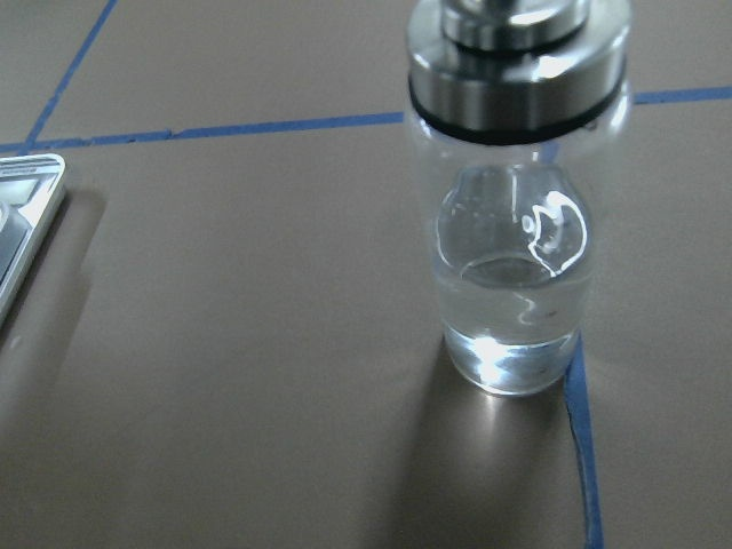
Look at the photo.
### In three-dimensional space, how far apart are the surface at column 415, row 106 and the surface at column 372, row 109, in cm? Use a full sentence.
In the real scene, the surface at column 415, row 106 and the surface at column 372, row 109 are separated by 24.1 centimetres, point to point.

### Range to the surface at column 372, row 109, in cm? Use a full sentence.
The surface at column 372, row 109 sits 36.3 centimetres from the camera.

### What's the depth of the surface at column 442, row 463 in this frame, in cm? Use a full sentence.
In this image, the depth of the surface at column 442, row 463 is roughly 22.9 centimetres.

